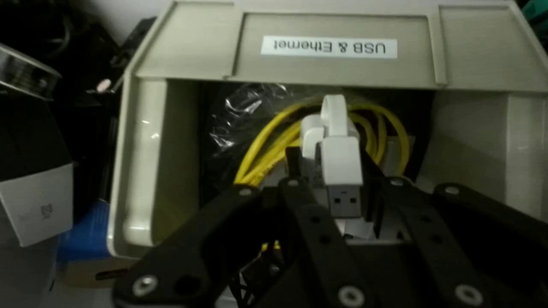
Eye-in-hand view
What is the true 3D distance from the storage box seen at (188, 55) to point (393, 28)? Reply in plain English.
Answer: Close to 108 mm.
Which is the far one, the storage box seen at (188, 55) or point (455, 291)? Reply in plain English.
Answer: My answer is the storage box seen at (188, 55).
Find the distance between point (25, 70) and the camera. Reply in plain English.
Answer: 225 mm from the camera.
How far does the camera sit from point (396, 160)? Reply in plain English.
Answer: It's roughly 240 mm from the lens.
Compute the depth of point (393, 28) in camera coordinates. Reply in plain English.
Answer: That's 160 mm.
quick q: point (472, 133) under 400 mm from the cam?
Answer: yes
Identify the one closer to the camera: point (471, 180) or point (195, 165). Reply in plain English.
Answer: Point (471, 180), by the look of it.
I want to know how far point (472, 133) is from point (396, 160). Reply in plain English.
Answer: Close to 67 mm.
